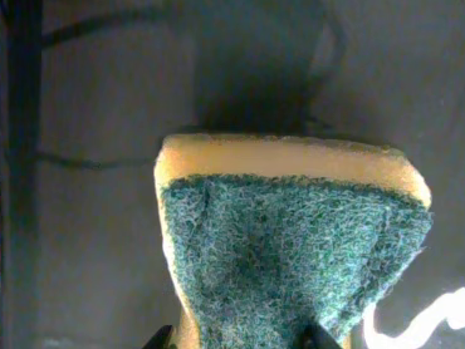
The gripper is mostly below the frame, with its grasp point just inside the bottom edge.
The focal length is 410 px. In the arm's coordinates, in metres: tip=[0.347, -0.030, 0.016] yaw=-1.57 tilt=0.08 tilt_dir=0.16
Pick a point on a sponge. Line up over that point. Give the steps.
Sponge: pixel (294, 264)
Where the gripper would land: (239, 345)
Error right in the image ≈ 0.011 m
Error up in the image ≈ 0.024 m
Image right, in the arm's axes = (cos(yaw), sin(yaw)) = (cos(-1.57), sin(-1.57)) = (0.001, -1.000)
Image up, in the arm's axes = (-sin(yaw), cos(yaw)) = (1.000, 0.001)
Move = error right × image right + error up × image up = 0.011 × (0.001, -1.000) + 0.024 × (1.000, 0.001) = (0.024, -0.011) m
New position = tip + move = (0.347, -0.030) + (0.024, -0.011) = (0.371, -0.041) m
Distance to move = √(0.024² + (-0.011)²) = 0.026 m
Lined up before the move (within 0.02 m)? 0.026 ≥ 0.02, so no
